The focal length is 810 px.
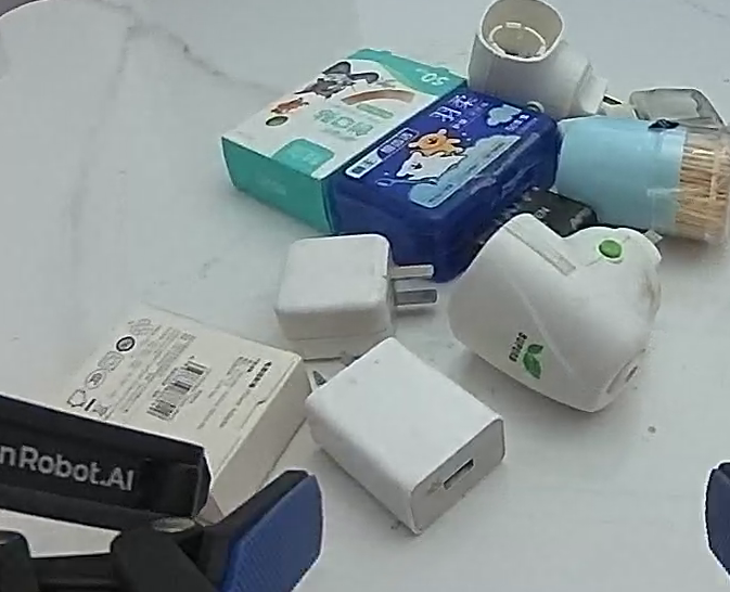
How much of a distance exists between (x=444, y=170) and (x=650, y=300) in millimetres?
101

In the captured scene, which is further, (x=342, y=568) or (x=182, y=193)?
(x=182, y=193)

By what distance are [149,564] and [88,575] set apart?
0.01 m

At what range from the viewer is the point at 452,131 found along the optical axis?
337 mm

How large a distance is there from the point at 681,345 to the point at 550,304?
7.0 cm

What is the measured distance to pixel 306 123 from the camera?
359mm

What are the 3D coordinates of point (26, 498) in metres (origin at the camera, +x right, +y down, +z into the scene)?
(-0.064, 0.037, 0.138)

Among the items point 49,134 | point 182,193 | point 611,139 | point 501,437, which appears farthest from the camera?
point 49,134

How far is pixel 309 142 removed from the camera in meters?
0.35

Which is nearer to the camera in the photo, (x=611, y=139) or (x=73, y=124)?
(x=611, y=139)

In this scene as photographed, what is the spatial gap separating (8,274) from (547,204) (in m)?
0.25

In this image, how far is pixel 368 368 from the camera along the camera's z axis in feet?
0.83

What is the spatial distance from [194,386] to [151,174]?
17.9cm

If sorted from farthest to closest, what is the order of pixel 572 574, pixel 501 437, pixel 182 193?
pixel 182 193 → pixel 501 437 → pixel 572 574

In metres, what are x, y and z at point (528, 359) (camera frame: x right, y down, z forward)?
(0.050, 0.020, 0.247)

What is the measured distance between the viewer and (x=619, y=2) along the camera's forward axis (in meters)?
0.49

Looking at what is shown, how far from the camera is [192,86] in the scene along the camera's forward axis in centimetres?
47.3

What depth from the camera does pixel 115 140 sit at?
441 mm

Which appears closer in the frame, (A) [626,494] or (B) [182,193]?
(A) [626,494]

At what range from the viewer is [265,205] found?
371mm

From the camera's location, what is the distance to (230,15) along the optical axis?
548mm

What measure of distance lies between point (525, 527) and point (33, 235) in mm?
283

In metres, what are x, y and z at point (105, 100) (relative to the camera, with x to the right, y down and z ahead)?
(-0.166, -0.120, 0.482)
